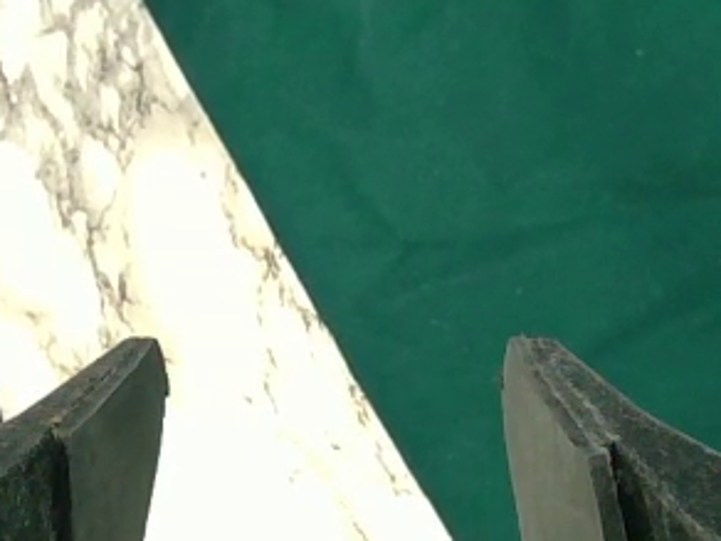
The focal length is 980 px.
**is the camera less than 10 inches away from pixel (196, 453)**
No

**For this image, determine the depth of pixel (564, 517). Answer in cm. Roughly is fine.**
11 centimetres

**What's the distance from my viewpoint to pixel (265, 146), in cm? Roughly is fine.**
37 centimetres

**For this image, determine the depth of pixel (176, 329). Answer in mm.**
443 millimetres

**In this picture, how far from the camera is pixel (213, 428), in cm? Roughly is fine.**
42 centimetres

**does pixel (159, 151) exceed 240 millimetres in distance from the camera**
Yes

